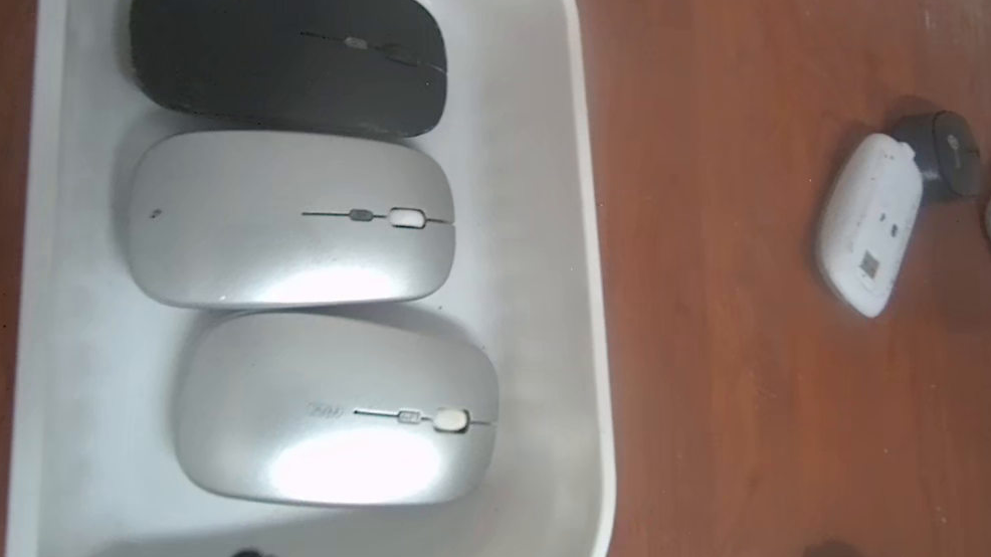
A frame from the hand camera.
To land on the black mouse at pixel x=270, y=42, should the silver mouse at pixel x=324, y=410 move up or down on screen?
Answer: up
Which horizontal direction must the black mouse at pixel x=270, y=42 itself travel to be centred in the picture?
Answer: right
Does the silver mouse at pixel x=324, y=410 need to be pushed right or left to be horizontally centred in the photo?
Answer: right
